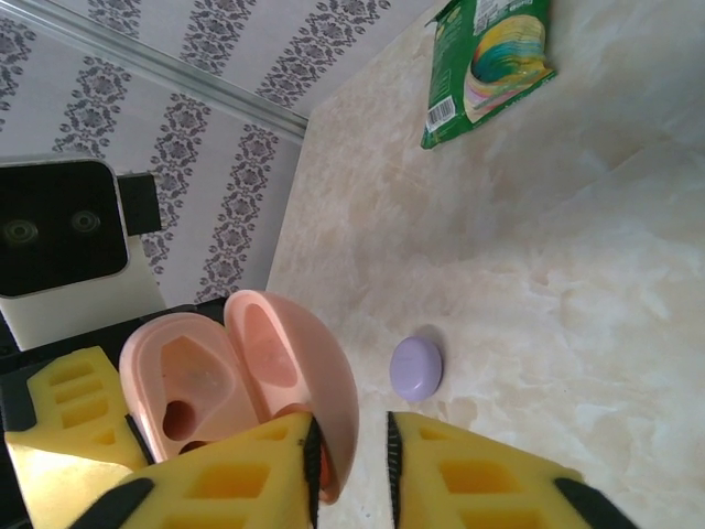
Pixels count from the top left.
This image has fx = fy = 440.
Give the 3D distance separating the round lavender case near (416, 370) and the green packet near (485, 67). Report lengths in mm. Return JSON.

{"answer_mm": 236}

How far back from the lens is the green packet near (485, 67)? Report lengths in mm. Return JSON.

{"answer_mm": 330}

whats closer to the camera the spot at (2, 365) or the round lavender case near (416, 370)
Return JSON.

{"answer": "spot at (2, 365)"}

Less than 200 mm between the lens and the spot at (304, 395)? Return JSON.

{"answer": true}

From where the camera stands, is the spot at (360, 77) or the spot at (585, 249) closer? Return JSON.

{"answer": "spot at (585, 249)"}

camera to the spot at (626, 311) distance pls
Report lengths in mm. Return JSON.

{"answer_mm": 218}

